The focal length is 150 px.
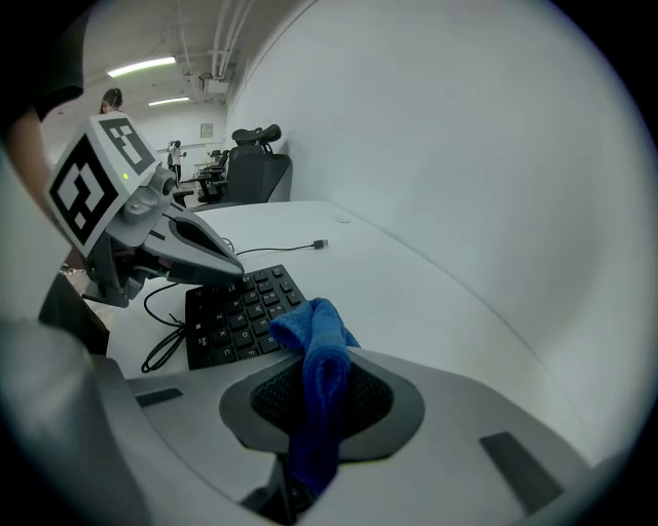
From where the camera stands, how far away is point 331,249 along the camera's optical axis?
30.6cm

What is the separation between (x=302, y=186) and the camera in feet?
2.36

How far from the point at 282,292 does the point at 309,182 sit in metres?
0.66

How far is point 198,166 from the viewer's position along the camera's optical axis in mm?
2736

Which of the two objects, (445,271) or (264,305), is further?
(445,271)

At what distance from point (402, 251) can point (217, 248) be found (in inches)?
14.40

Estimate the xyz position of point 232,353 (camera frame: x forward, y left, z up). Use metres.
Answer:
(0.109, 0.079, -0.072)

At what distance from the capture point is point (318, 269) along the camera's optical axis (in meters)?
0.25

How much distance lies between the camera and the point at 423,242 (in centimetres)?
34.7

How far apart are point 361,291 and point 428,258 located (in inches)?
9.40

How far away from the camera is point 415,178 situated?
1.042 ft

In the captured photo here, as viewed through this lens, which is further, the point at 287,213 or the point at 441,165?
the point at 287,213

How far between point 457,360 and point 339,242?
0.29 metres

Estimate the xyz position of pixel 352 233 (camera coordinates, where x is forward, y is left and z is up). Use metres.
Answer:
(0.380, -0.063, 0.089)

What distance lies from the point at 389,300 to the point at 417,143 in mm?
380

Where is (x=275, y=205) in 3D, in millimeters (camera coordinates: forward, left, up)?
(461, 167, 202)

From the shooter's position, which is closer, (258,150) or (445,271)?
(445,271)

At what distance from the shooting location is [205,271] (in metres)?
0.12

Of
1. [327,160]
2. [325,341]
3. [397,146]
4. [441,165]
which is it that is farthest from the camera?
[327,160]

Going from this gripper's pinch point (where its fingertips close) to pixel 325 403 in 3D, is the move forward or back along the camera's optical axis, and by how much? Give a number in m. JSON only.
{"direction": "back", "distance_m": 0.032}

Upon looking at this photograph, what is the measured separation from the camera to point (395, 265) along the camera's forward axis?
0.30 metres

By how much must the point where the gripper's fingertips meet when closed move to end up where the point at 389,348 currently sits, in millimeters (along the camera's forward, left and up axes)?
(53, -78, -39)

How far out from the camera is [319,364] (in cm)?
7.6

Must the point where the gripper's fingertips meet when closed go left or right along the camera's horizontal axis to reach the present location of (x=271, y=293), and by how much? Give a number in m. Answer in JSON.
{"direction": "left", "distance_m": 0.054}

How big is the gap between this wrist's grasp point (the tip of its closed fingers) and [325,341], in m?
0.03

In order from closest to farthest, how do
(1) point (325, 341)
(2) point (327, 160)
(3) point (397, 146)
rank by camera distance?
(1) point (325, 341), (3) point (397, 146), (2) point (327, 160)

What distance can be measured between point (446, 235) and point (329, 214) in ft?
1.09
